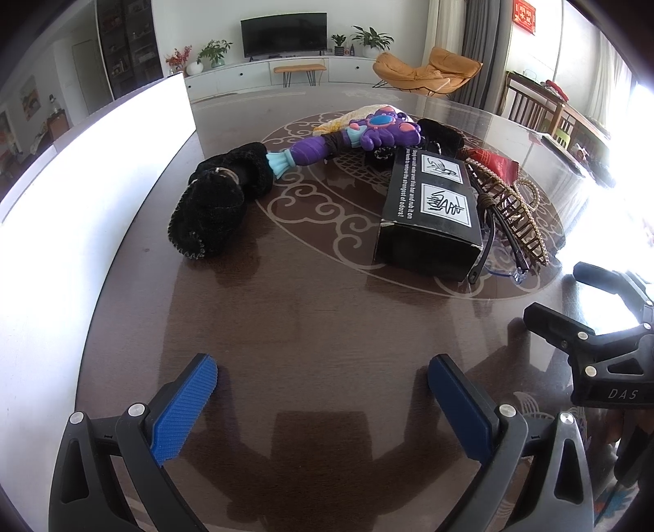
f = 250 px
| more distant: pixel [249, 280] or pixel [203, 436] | Pixel [249, 280] |
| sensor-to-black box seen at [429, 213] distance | 12.3 cm |
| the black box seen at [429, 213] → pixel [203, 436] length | 16.0 cm |
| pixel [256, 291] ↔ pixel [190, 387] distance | 6.7 cm |
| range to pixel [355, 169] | 20.6 cm |
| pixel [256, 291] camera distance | 13.8 cm |
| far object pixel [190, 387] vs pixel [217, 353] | Pixel [217, 353] |
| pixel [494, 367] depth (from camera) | 11.0 cm |
